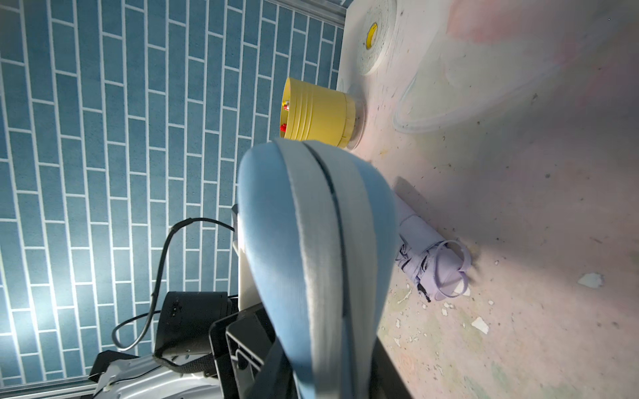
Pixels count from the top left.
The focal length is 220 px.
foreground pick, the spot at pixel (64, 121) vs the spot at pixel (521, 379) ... The spot at pixel (521, 379)
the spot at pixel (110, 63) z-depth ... 0.507 m
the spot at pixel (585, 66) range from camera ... 0.162 m
